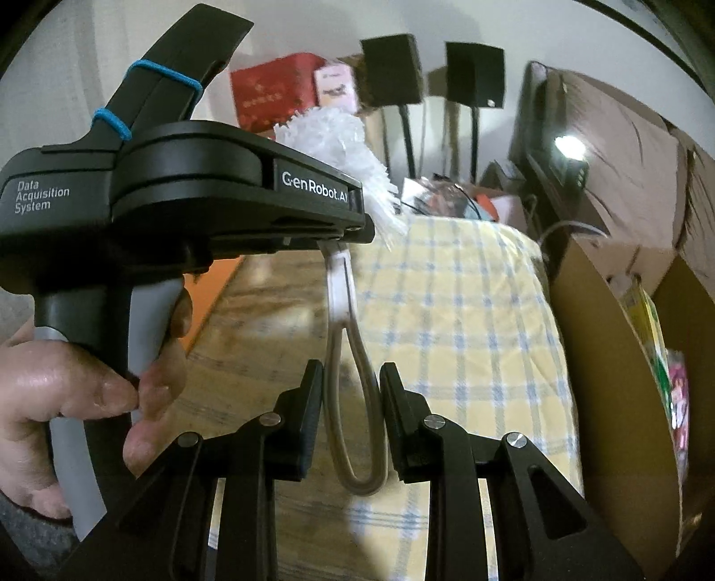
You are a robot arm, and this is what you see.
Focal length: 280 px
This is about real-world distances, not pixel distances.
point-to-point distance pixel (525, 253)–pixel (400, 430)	11.5 in
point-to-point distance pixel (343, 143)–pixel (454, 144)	39.5 in
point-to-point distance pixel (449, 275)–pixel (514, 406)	5.8 in
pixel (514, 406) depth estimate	6.4 in
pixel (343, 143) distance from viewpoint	5.6 in
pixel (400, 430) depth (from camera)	3.0 in
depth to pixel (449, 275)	10.6 in
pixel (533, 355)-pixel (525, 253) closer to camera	pixel (533, 355)
